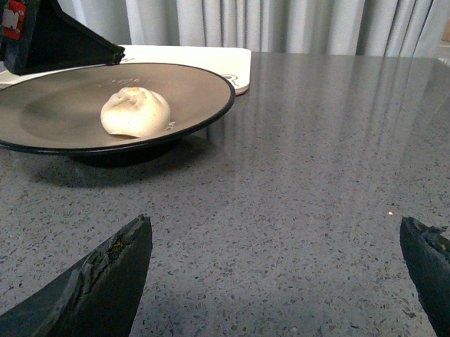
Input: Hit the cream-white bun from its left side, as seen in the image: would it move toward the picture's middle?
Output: Yes
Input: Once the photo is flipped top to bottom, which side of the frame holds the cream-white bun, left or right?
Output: Left
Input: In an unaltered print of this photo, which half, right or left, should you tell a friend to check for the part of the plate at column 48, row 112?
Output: Left
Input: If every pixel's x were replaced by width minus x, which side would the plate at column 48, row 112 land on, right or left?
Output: Right
